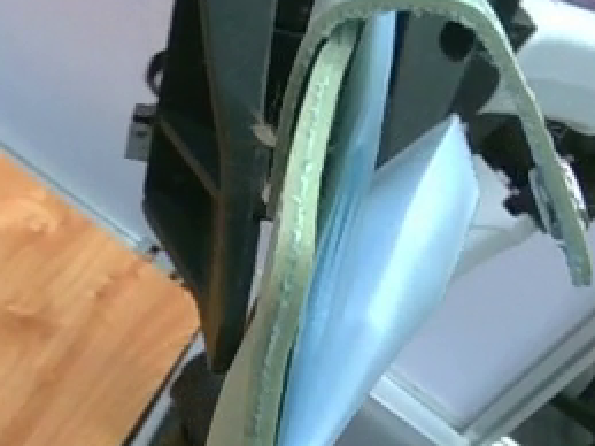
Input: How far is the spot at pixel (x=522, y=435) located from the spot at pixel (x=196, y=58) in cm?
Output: 246.5 cm
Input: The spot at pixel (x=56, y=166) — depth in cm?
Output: 99.8 cm
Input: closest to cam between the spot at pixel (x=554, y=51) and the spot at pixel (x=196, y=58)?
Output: The spot at pixel (x=196, y=58)
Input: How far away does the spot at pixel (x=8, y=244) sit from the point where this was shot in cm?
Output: 81.9 cm
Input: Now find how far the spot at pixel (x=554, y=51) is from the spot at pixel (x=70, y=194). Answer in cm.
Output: 64.5 cm
